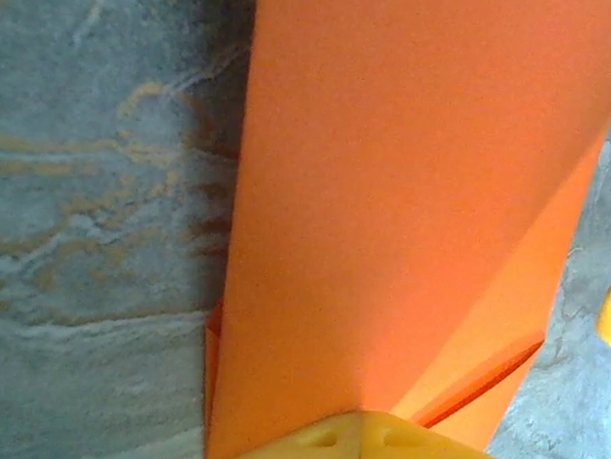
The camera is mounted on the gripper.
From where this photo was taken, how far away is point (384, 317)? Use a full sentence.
From where the picture was taken, point (384, 317) is about 8.3 cm away.

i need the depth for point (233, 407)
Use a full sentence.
The camera sees point (233, 407) at a depth of 6.9 cm.

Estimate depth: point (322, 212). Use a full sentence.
The depth at point (322, 212) is 6.6 cm.

